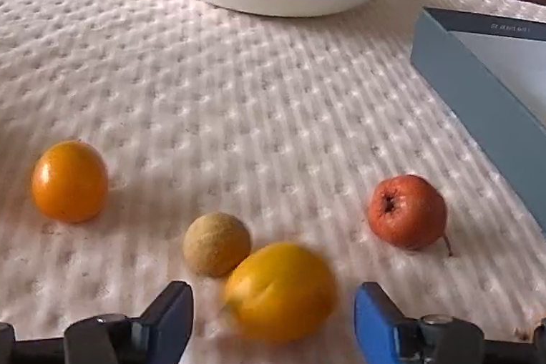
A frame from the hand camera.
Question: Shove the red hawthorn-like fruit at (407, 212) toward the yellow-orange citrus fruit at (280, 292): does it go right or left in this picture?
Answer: Left.

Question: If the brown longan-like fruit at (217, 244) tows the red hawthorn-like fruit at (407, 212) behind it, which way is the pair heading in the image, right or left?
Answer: Left.

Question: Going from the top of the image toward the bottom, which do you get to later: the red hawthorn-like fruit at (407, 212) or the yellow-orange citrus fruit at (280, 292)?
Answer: The yellow-orange citrus fruit.

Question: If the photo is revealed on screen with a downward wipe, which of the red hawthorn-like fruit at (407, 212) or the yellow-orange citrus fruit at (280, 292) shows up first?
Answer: The red hawthorn-like fruit.

